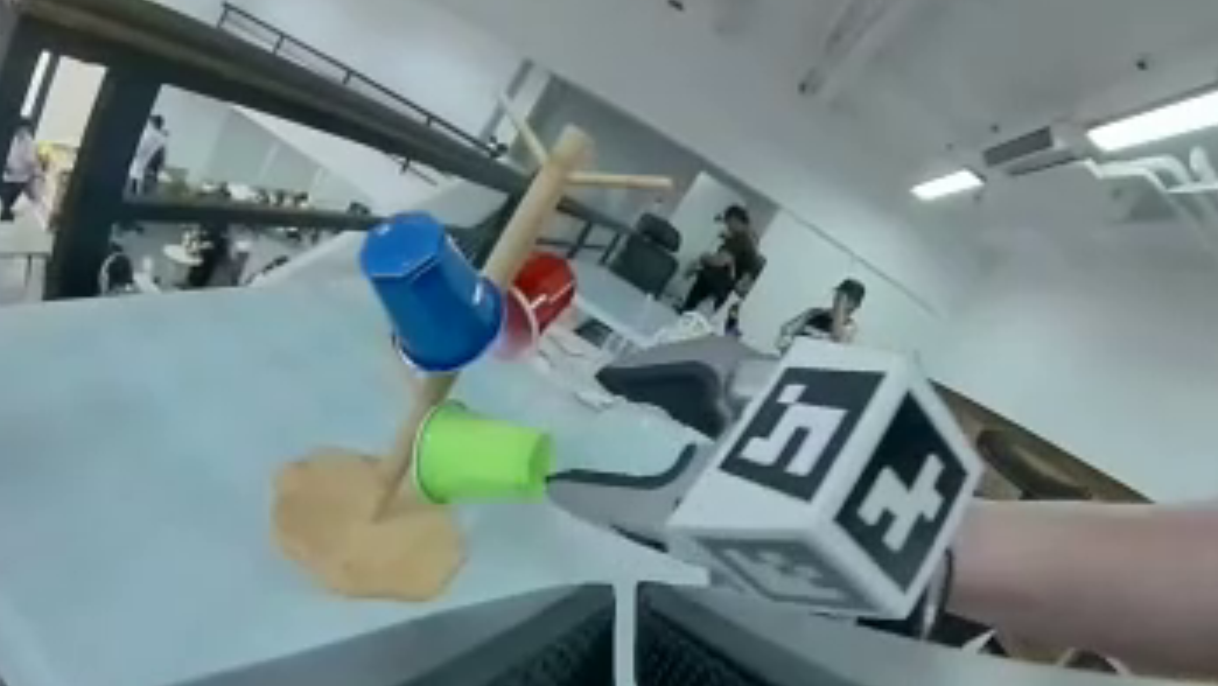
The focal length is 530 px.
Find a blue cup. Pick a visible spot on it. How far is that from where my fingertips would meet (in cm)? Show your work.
Where the fingertips would meet: pixel (656, 569), depth ≈ 11.0 cm
Blue cup: pixel (442, 309), depth ≈ 28.1 cm
Ahead = object depth - fingertip depth = 28.1 - 11.0 = 17.1 cm
Right of the fingertips ≈ -10.5 cm
Down from the fingertips ≈ -6.2 cm
Straight-line distance = √(ahead² + right² + down²) = √(17.1² + (-10.5)² + (-6.2)²) = 21.0 cm
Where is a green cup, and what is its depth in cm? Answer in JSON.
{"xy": [474, 456], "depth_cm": 33.7}
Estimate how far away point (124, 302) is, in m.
0.41
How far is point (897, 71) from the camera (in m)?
4.19
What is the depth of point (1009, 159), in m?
3.05
